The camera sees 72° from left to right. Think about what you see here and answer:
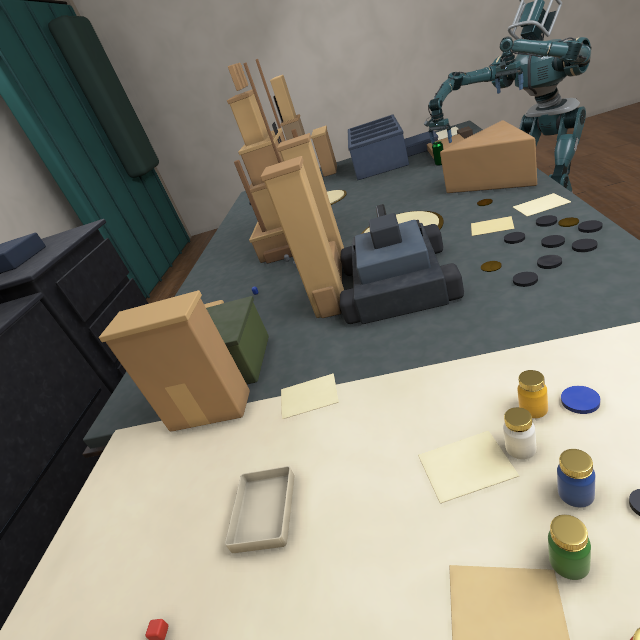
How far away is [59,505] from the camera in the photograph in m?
2.07

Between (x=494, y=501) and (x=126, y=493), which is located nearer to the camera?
(x=494, y=501)

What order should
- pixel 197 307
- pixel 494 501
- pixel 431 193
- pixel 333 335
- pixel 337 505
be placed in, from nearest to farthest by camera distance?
pixel 494 501, pixel 337 505, pixel 197 307, pixel 333 335, pixel 431 193

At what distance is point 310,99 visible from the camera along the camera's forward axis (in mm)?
4868

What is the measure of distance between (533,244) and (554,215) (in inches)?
9.28

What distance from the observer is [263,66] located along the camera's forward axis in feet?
15.46

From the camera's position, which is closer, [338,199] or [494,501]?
[494,501]

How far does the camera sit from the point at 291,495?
39.55 inches

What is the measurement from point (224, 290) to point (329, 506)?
1.36 metres

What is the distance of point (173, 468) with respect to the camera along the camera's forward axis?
1.21 meters

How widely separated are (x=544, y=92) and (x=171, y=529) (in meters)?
2.91

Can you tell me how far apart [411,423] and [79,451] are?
1.92 metres

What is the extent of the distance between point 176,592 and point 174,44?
17.261 feet

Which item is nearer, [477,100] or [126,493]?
[126,493]

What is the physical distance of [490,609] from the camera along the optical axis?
27.96 inches

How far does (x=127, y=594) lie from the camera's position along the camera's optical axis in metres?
0.94

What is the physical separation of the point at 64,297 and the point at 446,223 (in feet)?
6.69

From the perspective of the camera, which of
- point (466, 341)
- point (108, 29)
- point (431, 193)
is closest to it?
point (466, 341)

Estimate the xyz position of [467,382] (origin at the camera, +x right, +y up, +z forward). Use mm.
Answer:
(383, -162, 1135)

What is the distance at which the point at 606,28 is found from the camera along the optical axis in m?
4.39

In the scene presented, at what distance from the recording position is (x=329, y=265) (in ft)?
4.93

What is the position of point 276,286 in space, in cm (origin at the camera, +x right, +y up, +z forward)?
(-19.6, 15.1, 196.5)

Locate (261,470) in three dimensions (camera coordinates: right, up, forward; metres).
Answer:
(-0.148, -0.381, 1.106)
